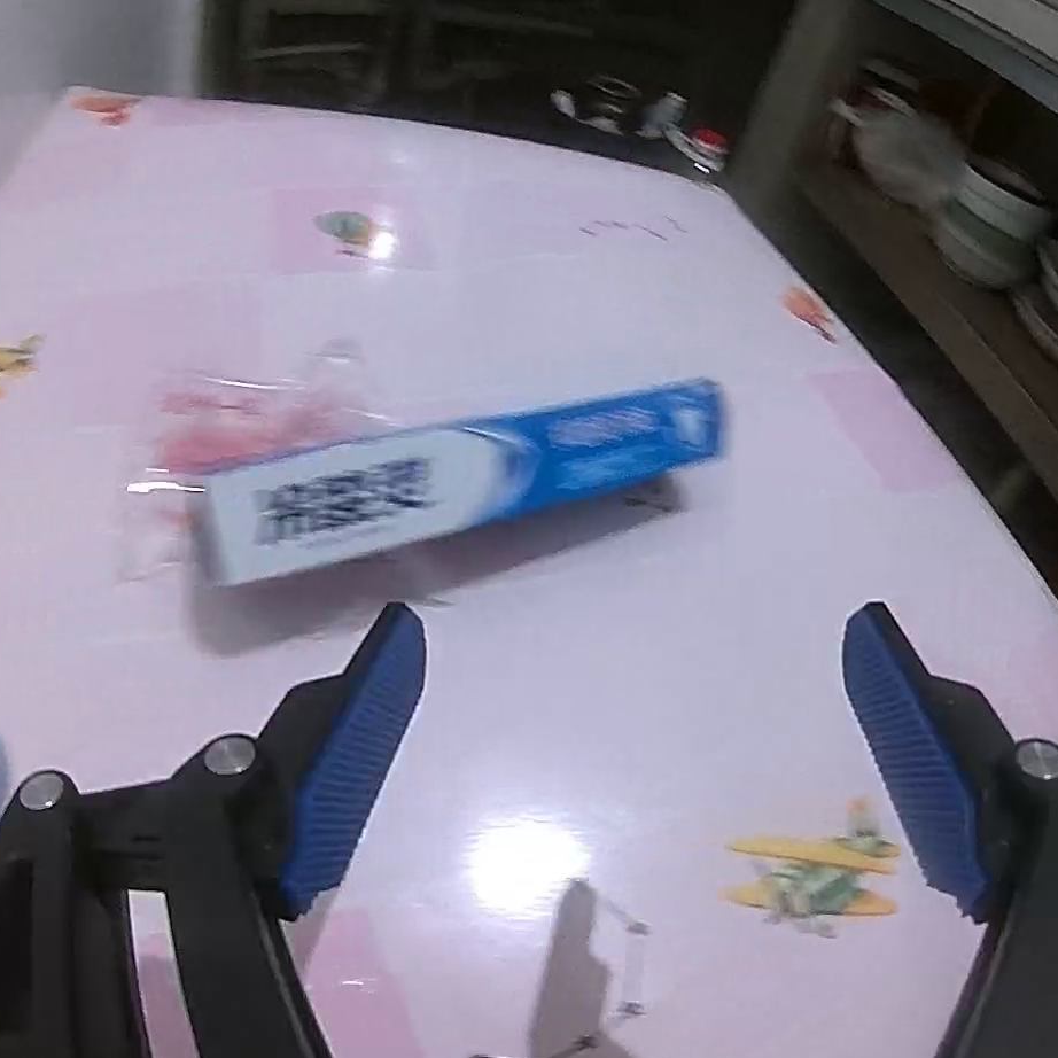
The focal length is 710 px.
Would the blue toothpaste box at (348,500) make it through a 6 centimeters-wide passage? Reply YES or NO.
YES

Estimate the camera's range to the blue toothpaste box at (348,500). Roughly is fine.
Somewhere near 20 centimeters.

